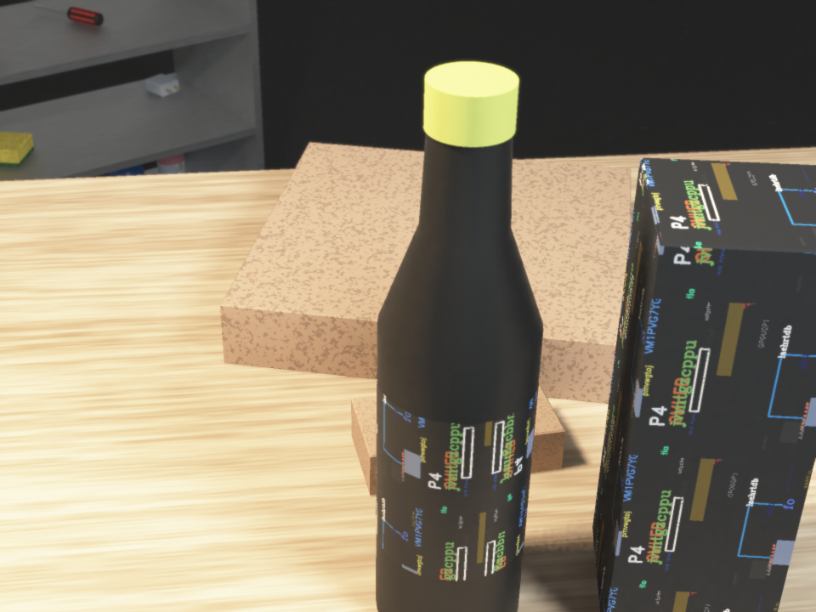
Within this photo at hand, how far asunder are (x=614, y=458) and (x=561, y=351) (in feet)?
0.452

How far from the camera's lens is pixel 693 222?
411mm

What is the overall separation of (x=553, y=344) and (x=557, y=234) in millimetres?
111

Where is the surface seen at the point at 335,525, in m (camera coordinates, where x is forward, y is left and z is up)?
(0.552, 0.033, -0.099)

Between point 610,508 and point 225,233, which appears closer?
point 610,508

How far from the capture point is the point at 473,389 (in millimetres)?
421

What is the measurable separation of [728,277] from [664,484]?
0.089 m

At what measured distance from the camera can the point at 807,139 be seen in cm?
254.0

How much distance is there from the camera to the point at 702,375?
16.69 inches

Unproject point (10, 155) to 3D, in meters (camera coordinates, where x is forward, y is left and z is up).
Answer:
(1.913, 0.622, 0.235)

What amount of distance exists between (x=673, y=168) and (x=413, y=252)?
0.104m

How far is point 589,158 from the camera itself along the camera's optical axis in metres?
0.888

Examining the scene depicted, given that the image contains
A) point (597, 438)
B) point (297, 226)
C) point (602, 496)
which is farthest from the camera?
point (297, 226)

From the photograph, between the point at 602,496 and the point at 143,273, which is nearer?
the point at 602,496

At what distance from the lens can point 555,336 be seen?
2.029ft

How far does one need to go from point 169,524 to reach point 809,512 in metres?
0.293

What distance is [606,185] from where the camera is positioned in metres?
0.765

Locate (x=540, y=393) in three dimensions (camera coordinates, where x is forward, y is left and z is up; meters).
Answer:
(0.599, -0.065, -0.043)

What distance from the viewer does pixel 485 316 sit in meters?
0.413

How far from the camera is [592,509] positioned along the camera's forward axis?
22.20 inches

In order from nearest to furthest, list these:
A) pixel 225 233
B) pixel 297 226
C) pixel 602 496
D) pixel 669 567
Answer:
pixel 669 567
pixel 602 496
pixel 297 226
pixel 225 233

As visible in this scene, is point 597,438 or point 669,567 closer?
point 669,567

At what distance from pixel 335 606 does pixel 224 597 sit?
0.153 feet
